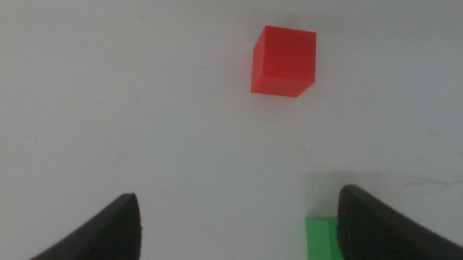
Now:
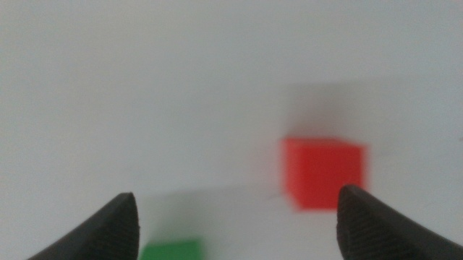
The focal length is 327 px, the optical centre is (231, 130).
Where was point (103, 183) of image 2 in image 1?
[294, 153]
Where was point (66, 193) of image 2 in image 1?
[265, 157]
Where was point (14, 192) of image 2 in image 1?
[226, 150]
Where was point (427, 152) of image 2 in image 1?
out of view
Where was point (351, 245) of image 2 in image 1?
on the gripper
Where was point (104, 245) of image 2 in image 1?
on the gripper
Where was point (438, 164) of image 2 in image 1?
out of view
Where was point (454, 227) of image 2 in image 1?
out of view
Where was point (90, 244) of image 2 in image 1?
on the gripper
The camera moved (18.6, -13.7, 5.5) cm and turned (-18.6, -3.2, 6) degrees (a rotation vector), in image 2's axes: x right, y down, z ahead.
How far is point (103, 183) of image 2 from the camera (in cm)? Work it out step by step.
Match in image 1: (294, 153)
Lens distortion: small
Without the rotation = (294, 153) rotated by (18.6, 3.2, -6) degrees = (312, 37)
Disparity in x = 312 - 103 = 209 px
Pixels from centre = 312 - 231 = 81 px
Depth = (focal length · move right - pixels from centre · move ahead) / disparity = (327 · 18.6 - 81 · 5.5) / 209 = (6082.2 - 445.5) / 209 = 5636.7 / 209 = 27.0 cm
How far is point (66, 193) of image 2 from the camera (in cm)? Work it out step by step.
Match in image 1: (265, 157)
Lens distortion: small
Without the rotation = (265, 157) rotated by (18.6, 3.2, -6) degrees = (282, 44)
Disparity in x = 282 - 66 = 216 px
Pixels from centre = 282 - 231 = 51 px
Depth = (focal length · move right - pixels from centre · move ahead) / disparity = (327 · 18.6 - 51 · 5.5) / 216 = (6082.2 - 280.5) / 216 = 5801.7 / 216 = 26.9 cm
